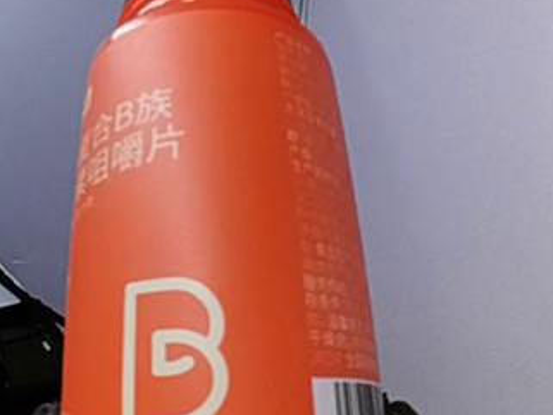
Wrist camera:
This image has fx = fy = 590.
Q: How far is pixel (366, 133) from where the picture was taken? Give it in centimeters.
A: It's roughly 95.2 centimeters from the lens.
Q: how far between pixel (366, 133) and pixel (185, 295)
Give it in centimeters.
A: Best guess: 90.1 centimeters.
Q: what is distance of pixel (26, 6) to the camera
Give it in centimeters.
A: Approximately 75.5 centimeters.
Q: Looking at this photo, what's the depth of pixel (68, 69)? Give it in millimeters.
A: Roughly 813 millimeters from the viewpoint.
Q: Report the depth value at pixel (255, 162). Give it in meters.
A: Around 0.085 meters.
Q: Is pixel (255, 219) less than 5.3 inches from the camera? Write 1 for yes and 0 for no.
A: 1
